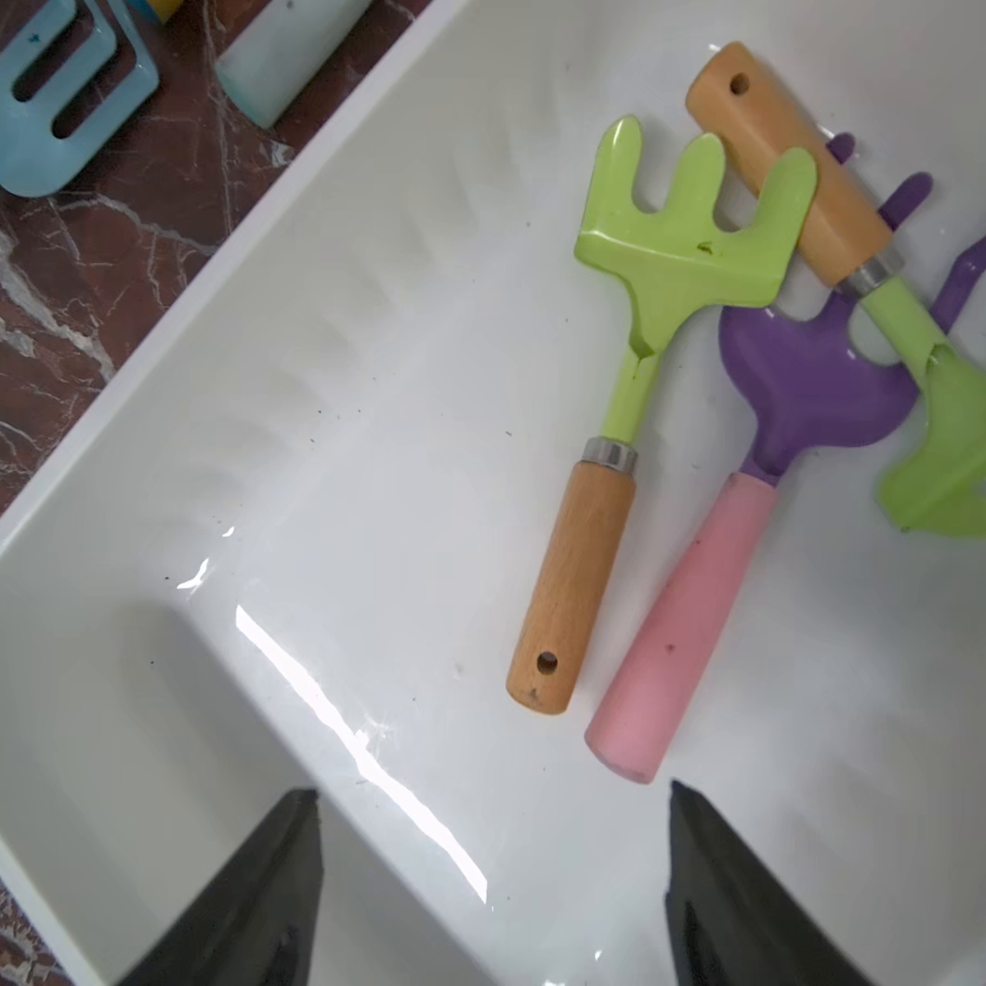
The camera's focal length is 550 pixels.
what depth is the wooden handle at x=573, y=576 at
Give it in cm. 18.3 centimetres.
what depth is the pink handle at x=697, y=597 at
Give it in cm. 18.1 centimetres.
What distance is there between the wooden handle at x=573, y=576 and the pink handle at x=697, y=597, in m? 0.041 metres.
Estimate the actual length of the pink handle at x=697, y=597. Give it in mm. 101 millimetres.
